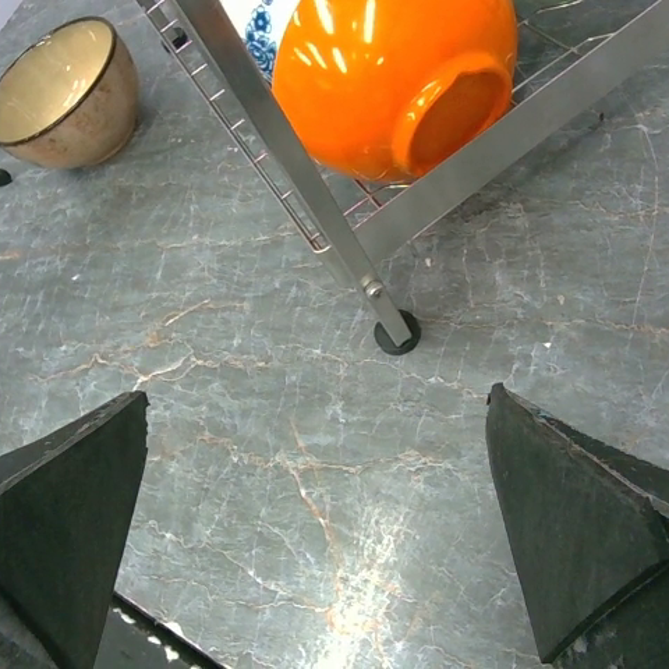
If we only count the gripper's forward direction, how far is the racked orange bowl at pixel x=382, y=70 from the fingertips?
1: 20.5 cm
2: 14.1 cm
2
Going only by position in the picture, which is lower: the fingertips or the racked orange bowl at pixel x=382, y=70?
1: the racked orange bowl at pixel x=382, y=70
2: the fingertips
2
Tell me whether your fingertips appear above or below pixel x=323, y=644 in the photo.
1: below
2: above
2
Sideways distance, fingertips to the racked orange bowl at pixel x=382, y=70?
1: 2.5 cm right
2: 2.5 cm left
1
